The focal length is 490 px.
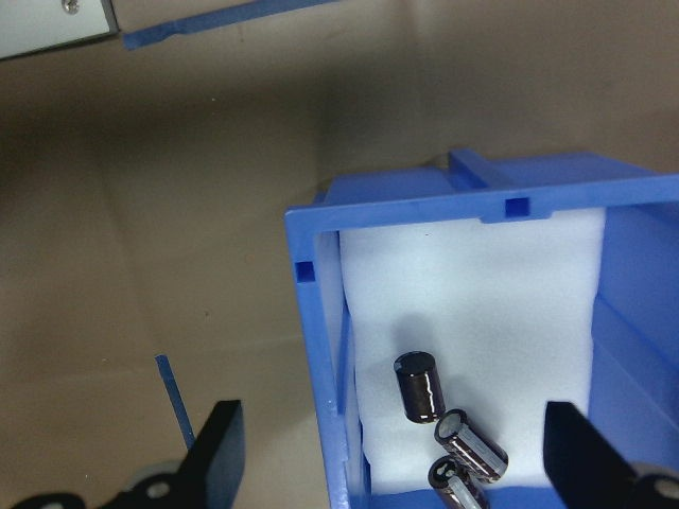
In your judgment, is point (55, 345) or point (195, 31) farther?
point (55, 345)

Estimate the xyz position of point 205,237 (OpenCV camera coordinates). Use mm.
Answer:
(-103, -13, 365)

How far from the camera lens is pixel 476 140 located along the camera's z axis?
334 mm

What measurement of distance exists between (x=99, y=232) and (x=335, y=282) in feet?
0.638

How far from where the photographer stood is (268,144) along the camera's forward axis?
0.341 metres

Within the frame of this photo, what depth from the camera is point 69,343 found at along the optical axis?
1.315ft

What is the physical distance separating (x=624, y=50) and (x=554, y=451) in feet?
0.933

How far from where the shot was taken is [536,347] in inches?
13.86

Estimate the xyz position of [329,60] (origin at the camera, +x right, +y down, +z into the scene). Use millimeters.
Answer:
(-10, -127, 322)

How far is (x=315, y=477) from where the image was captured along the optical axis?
434mm

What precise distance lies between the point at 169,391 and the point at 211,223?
0.510ft

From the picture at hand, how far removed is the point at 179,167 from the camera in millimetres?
349

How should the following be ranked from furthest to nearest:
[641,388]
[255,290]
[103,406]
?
[103,406] → [255,290] → [641,388]

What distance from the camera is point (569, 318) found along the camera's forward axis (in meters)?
0.343

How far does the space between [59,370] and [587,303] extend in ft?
1.367

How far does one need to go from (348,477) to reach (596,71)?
29.5 cm

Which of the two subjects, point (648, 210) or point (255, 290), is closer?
point (648, 210)

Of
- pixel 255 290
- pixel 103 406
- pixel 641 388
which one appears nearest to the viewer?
pixel 641 388

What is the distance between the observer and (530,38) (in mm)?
312

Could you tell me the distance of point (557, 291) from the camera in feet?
1.105

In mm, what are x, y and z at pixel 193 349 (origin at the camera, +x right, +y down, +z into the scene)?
(-122, 76, 397)

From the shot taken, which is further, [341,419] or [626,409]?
[626,409]

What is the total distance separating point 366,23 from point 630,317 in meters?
0.246
